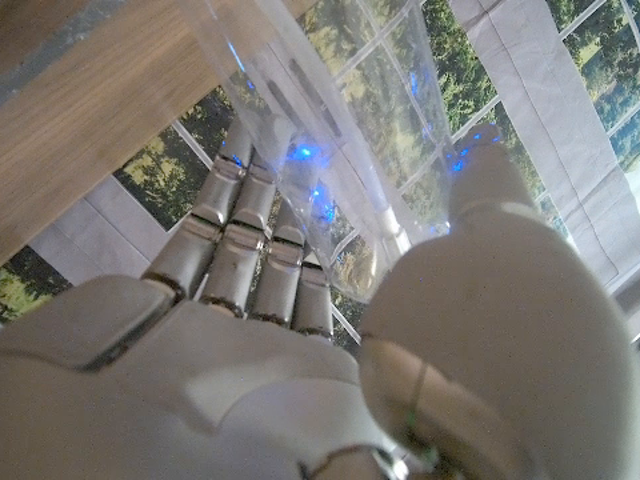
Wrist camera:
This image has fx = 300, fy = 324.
Distance between pixel [98, 260] and pixel [71, 60] please
Use m. Format: JSON
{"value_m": 0.325}
please estimate depth for pixel [147, 66]
Use m. Format: JSON
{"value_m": 0.265}
Estimate how far from the lens pixel [494, 94] is. Use m. Format: JSON
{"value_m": 0.529}
what is distance of pixel [98, 260] to the camera
Use m. Format: JSON
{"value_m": 0.438}
How far from the camera would you say pixel [550, 135] is? Use m. Format: JSON
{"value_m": 0.561}
Work out which of pixel [132, 72] and pixel [71, 60] is closer to the camera. Format: JSON
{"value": "pixel [71, 60]"}
How far do you reckon pixel [335, 302] is from pixel [132, 72]? Use m. Format: JSON
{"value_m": 0.410}
Estimate the true distance between pixel [494, 94] and pixel [147, 66]. Use m. Format: JSON
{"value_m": 0.530}
